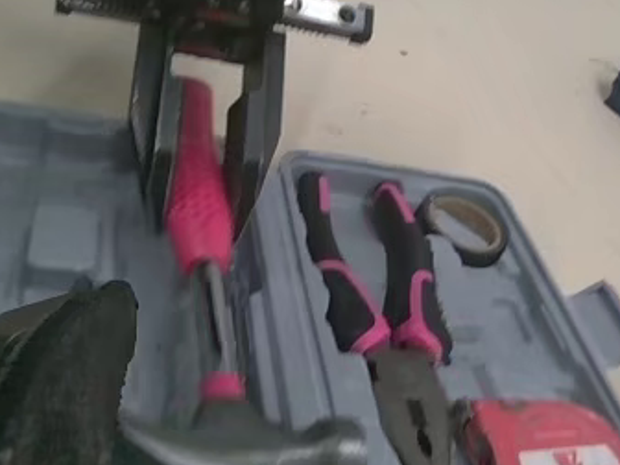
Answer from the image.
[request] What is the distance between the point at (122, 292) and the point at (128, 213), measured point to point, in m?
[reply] 0.191
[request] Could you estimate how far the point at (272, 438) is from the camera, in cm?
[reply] 18.7
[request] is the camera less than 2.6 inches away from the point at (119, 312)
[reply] No.
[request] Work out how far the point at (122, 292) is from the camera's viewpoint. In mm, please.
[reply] 100
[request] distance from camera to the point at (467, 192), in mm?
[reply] 362
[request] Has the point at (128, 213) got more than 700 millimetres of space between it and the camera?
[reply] No.
